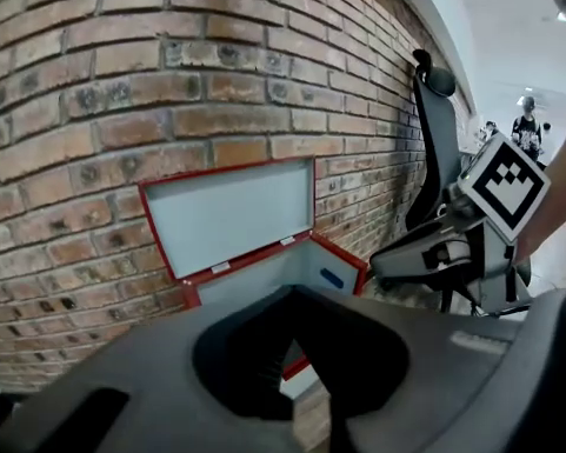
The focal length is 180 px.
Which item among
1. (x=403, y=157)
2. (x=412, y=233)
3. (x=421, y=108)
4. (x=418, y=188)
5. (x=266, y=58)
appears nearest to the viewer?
(x=412, y=233)

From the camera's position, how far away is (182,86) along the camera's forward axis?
0.216m

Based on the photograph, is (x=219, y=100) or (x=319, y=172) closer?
(x=219, y=100)

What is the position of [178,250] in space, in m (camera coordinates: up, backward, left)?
(-0.049, -0.312, 0.198)

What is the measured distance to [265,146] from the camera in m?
0.343

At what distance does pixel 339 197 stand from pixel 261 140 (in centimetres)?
31.4

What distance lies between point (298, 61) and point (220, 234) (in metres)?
0.413

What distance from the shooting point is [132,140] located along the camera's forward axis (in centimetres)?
21.4

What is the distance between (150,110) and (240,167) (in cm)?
19.2

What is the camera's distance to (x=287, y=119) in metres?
0.342

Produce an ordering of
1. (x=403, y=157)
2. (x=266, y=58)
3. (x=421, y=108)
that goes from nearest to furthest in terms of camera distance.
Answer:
(x=266, y=58) < (x=421, y=108) < (x=403, y=157)

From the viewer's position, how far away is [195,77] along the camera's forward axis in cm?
21.9

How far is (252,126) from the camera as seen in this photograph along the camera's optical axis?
31.0 cm

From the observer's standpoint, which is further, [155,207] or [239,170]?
[239,170]

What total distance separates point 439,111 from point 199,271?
1.016 meters

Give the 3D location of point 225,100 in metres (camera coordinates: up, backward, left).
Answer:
(0.224, -0.262, 0.106)

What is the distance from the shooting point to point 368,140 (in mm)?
514

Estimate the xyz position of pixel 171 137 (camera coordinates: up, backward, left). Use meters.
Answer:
(0.145, -0.246, 0.190)

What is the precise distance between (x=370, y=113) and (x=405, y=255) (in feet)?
1.729

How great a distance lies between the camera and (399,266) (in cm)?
16.7

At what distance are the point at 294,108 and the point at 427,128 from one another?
0.497 meters

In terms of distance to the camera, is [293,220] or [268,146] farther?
[293,220]

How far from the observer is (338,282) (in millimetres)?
445
